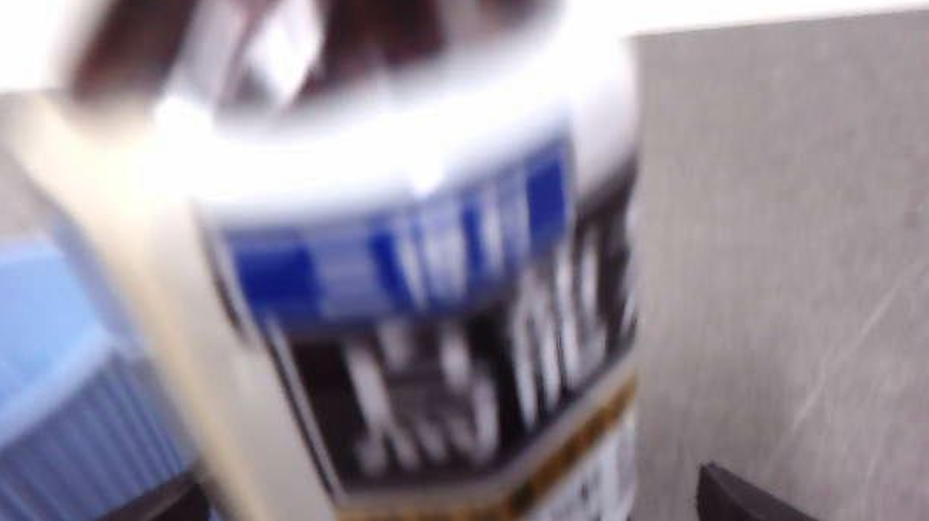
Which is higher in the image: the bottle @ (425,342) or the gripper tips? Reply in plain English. In the image, the bottle @ (425,342) appears higher than the gripper tips.
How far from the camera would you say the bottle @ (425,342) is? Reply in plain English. Around 2.9 in.
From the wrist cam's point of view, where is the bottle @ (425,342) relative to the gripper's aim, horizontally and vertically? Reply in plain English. Jog 0.1 in to the left and 1.7 in up.
